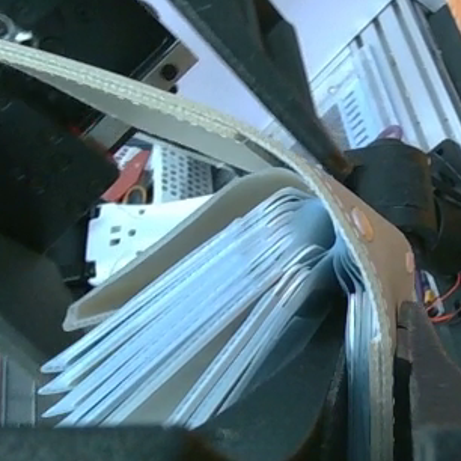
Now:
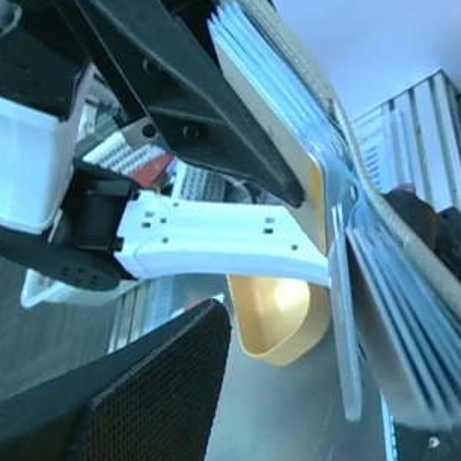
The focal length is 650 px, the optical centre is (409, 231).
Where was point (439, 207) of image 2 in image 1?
[431, 143]
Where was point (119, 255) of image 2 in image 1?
[94, 280]
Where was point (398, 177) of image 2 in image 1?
[382, 119]
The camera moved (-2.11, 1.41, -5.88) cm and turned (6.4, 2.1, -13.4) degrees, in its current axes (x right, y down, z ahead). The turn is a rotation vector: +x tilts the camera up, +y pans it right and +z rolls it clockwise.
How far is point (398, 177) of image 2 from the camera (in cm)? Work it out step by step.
In image 1: (382, 119)
Lens distortion: small
With the camera's turn undone = (382, 119) rotated by (-6.4, -2.1, 13.4) degrees = (377, 186)
Shift in x = 377 − 398 = -21 px
Pixels from centre = 377 − 409 = -32 px
Depth = (focal length × move right − pixels from centre × move ahead) ÷ shift = (650 × (-2.11) − (-32) × (-5.88)) ÷ (-21) = (-1371.5 − 188.16) ÷ (-21) = -1559.66 ÷ (-21) = 74.3 cm
